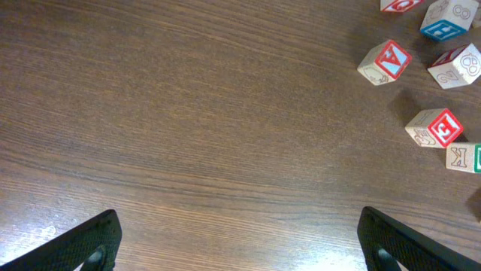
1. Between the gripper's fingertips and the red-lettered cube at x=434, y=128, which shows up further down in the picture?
The gripper's fingertips are further down in the picture.
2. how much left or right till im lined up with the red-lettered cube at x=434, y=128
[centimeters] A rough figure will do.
Looks like 20 cm right.
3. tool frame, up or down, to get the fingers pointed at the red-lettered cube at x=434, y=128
Shift down.
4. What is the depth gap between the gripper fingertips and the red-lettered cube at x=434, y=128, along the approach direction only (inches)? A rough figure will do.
The red-lettered cube at x=434, y=128: 6 in.
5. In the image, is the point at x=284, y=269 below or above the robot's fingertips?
The point at x=284, y=269 appears below the robot's fingertips in the image.
